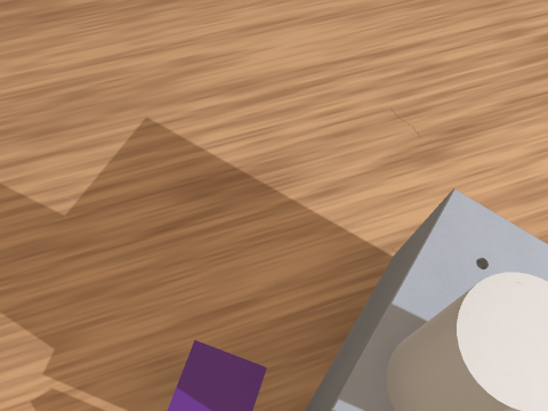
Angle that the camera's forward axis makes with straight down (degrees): 26 degrees
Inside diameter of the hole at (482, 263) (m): 0.004 meters
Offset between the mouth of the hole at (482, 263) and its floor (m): 0.005 meters
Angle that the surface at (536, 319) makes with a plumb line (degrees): 90 degrees
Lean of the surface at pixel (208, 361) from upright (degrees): 90 degrees
